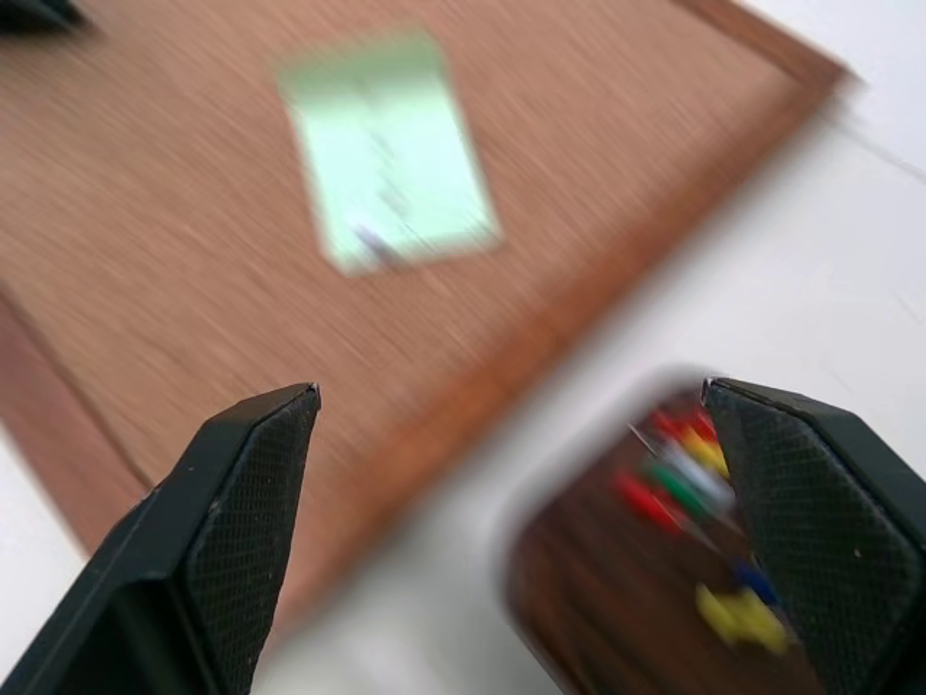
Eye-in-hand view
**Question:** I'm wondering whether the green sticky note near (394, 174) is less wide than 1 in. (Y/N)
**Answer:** N

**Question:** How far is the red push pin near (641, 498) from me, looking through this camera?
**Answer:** 5.6 in

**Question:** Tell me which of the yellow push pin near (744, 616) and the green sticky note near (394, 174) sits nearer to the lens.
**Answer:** the yellow push pin

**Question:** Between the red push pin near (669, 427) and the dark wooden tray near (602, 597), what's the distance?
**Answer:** 1.8 in

